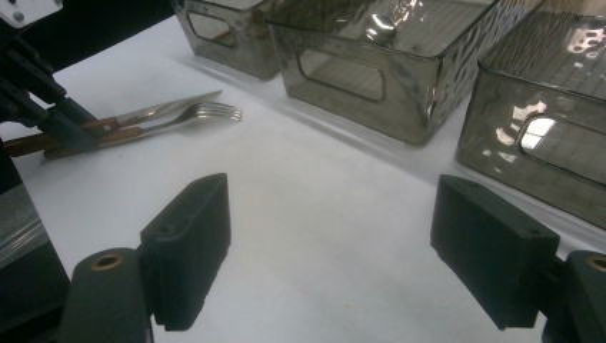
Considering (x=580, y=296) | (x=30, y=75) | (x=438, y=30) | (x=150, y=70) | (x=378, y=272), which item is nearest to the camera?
(x=580, y=296)

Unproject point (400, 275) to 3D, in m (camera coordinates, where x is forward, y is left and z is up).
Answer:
(0.180, -0.057, -0.060)

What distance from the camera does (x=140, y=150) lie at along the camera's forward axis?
11.75 inches

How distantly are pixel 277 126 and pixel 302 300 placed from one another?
6.29 inches

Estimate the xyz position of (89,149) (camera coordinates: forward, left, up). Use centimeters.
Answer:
(30.6, 21.1, 2.2)

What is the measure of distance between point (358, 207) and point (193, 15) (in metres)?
0.299

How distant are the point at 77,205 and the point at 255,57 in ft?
0.698

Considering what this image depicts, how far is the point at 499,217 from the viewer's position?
0.073 metres

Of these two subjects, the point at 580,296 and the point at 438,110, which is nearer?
the point at 580,296

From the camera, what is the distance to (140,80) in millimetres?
390

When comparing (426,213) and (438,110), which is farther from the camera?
(438,110)

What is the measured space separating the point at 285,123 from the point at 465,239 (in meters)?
0.220

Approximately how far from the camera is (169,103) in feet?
1.081

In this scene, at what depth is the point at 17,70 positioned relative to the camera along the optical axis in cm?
26.9

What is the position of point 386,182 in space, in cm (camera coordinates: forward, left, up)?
(22.5, -6.1, -0.8)

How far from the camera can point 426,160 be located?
23.0 cm

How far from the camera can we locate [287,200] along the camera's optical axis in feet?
0.751

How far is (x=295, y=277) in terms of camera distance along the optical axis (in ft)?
0.620

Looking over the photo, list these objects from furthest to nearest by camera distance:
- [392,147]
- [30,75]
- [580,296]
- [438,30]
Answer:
[438,30]
[30,75]
[392,147]
[580,296]

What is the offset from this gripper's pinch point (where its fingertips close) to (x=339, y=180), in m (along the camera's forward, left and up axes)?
(0.120, -0.019, 0.000)

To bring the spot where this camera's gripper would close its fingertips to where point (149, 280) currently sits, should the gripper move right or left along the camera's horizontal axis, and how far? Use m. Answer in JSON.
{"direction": "left", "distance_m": 0.041}

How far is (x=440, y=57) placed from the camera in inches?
7.27

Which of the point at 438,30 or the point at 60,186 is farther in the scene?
the point at 438,30

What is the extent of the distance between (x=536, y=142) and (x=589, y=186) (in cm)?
6.1

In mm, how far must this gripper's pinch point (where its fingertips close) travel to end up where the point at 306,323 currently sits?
97

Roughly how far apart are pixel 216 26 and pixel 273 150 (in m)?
0.168

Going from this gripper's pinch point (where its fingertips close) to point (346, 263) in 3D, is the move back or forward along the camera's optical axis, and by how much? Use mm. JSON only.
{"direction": "forward", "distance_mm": 77}
